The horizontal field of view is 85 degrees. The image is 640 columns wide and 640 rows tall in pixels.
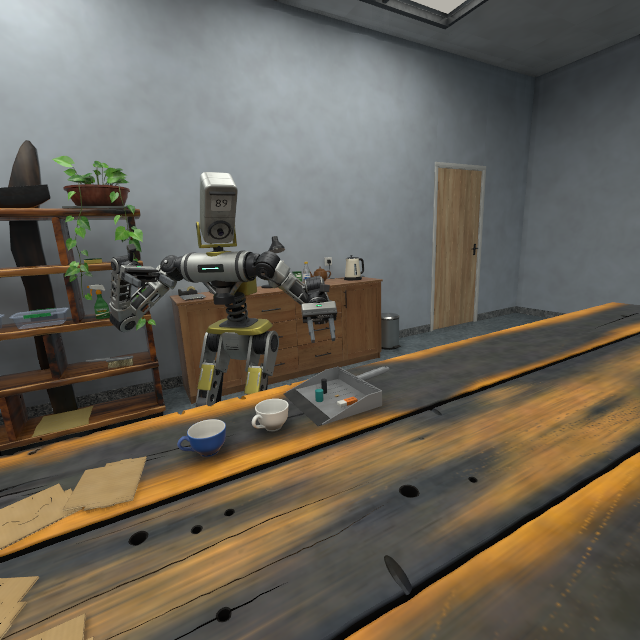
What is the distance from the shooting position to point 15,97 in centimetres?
228.1

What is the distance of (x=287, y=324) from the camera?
301.3 cm

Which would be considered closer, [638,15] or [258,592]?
[258,592]

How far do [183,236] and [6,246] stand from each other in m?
1.155

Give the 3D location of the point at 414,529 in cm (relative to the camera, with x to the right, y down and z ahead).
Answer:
(16.1, 35.6, 59.2)

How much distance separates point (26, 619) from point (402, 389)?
95.6 centimetres

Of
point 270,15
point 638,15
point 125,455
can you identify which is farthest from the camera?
point 638,15

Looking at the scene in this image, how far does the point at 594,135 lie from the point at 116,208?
204.67 inches

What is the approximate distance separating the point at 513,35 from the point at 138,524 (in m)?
5.042

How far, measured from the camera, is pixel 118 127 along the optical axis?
2572 millimetres

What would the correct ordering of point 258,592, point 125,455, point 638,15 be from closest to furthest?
point 258,592, point 125,455, point 638,15

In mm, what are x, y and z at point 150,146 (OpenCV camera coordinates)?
(-1310, -1341, 2690)

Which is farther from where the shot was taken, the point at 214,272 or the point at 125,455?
the point at 214,272

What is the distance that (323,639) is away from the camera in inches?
17.15

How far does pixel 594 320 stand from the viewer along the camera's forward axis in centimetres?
186.4

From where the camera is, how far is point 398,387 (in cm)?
114.9

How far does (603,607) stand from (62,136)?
3369mm

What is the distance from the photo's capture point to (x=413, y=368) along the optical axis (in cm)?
130.7

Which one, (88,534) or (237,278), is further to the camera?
(237,278)

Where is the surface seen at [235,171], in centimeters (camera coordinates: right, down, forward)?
(-73.4, -129.0, 302.3)

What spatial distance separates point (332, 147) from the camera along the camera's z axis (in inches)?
134.58

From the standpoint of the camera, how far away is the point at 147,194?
273.7 centimetres

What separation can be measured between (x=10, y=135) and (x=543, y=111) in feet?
18.788
